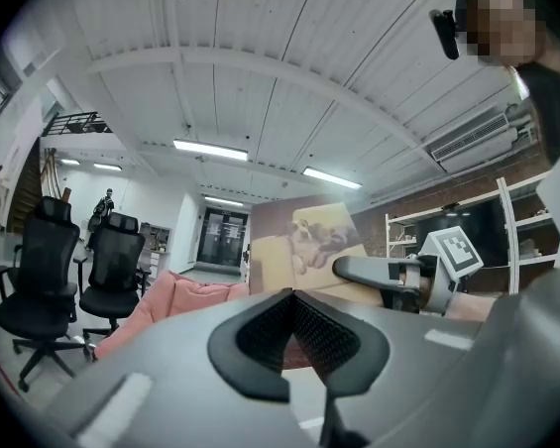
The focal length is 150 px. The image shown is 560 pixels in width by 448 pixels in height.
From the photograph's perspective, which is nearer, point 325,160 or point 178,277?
point 178,277

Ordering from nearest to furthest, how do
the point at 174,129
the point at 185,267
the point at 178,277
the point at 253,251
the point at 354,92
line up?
the point at 253,251, the point at 178,277, the point at 354,92, the point at 174,129, the point at 185,267

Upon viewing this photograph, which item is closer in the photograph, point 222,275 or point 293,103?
point 293,103

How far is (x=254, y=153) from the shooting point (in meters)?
2.799

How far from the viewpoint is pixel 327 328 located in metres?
0.070

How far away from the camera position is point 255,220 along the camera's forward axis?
0.757 ft

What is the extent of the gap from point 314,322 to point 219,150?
8.416ft

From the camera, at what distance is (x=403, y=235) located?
259.7 centimetres

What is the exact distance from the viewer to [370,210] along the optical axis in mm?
3824

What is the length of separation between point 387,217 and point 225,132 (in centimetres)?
342.1

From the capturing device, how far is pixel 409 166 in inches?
88.82

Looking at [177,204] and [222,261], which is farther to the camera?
[222,261]

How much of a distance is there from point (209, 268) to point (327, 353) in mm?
5651

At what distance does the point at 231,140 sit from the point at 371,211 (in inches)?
153.97

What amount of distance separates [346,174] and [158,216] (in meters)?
4.872

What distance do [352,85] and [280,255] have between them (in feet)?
6.819

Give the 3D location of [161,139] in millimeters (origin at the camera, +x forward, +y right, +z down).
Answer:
(2406, -2499, -1711)

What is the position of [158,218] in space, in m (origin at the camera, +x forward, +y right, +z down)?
(3.429, -3.254, -0.113)

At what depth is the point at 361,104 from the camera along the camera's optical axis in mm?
1268

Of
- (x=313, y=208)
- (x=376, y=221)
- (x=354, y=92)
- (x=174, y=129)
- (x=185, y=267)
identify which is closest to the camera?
(x=313, y=208)

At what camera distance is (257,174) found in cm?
363.7

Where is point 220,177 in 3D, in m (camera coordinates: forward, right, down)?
(3.961, -1.677, -1.277)

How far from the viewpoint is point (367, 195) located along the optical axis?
3756 mm
